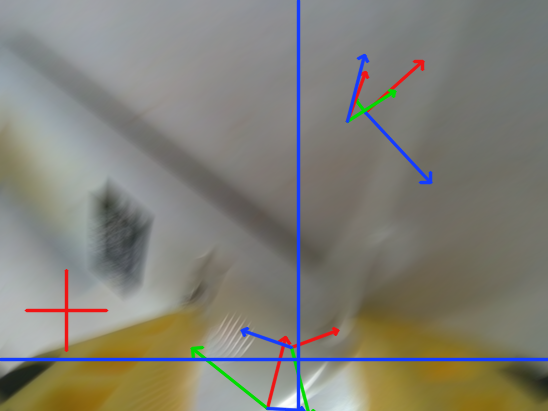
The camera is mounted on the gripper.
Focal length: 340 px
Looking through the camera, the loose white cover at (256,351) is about 8.3 cm away.
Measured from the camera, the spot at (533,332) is 6.6 cm away.
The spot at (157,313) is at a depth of 10.3 cm.
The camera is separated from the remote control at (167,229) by 8.0 cm.
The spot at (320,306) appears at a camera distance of 7.5 cm.
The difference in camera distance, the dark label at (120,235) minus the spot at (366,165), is 2.5 cm.
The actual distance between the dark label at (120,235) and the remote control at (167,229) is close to 2.0 cm.
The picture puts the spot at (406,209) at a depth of 6.7 cm.
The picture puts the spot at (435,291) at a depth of 7.3 cm.
